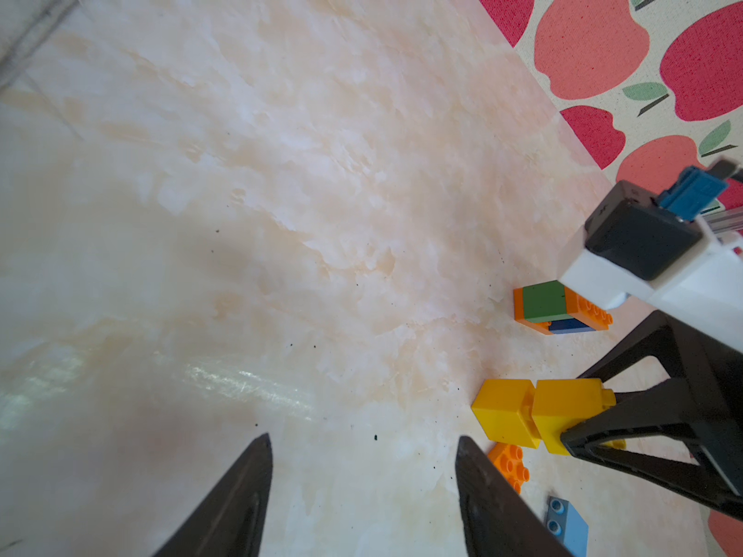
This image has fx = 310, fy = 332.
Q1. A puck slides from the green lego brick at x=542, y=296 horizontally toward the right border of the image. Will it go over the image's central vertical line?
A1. No

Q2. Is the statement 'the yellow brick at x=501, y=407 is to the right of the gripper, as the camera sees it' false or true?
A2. True

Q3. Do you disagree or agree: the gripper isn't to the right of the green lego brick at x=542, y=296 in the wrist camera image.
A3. Agree

